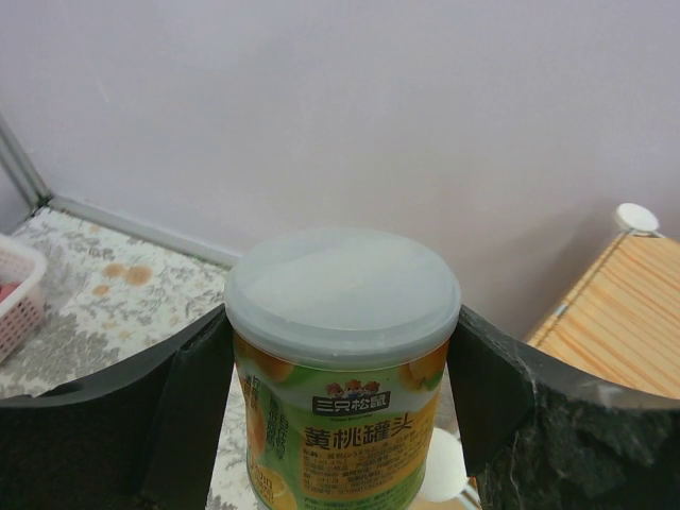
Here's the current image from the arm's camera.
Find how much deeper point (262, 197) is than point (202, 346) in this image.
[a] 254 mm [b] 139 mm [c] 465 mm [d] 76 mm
[c]

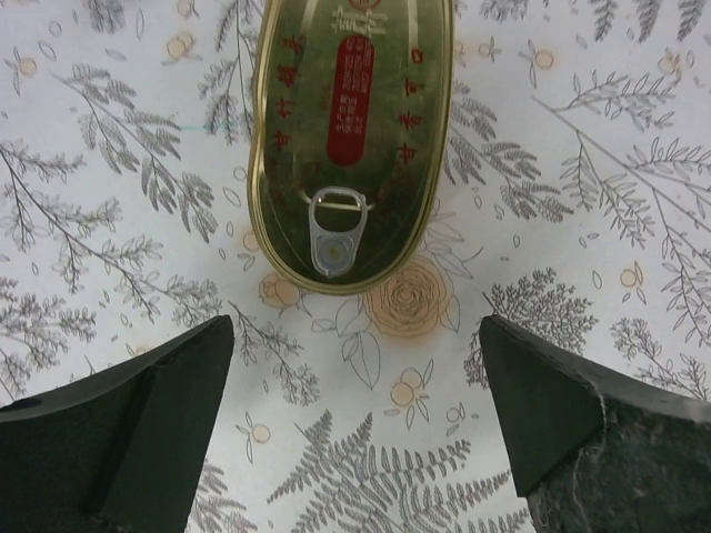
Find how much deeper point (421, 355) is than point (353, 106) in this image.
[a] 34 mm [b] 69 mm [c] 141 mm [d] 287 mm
[a]

